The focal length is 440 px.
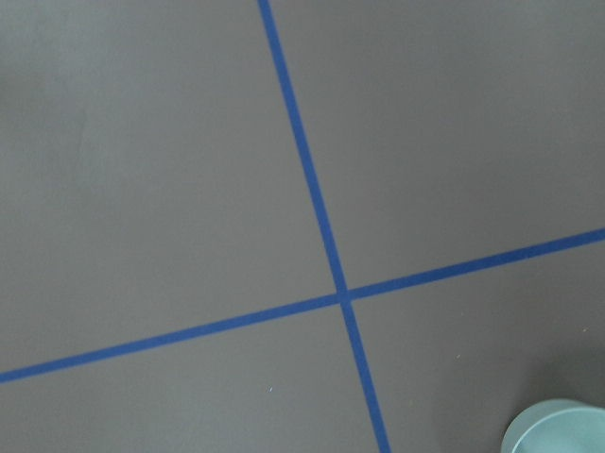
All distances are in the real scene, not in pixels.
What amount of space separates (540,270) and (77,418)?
0.448 m

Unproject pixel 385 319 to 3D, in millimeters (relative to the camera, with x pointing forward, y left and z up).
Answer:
(389, -73, -81)

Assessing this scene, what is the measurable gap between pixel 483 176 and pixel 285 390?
10.17 inches

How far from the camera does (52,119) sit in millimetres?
416

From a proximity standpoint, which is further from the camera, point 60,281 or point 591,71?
point 60,281

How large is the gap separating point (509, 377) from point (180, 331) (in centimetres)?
29.6

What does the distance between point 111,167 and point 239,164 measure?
0.123 m

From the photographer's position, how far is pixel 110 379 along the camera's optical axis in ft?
1.367

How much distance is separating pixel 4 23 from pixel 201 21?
0.644 feet

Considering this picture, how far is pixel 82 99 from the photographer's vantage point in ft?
1.352

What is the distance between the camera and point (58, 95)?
1.360 ft

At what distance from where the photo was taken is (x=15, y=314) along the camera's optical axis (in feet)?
1.395

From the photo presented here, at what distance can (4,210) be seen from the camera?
0.424 meters

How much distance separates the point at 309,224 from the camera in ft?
1.291

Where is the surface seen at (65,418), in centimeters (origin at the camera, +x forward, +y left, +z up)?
(42.3, 22.9, -18.4)

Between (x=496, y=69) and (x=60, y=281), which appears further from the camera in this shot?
(x=60, y=281)

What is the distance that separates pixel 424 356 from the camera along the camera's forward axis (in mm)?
386

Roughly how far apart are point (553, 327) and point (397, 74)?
25.7 cm

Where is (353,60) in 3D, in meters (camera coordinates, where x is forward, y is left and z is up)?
(0.386, -0.044, 0.148)

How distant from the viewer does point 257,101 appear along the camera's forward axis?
1.297 feet

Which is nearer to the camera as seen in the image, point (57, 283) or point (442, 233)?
point (442, 233)
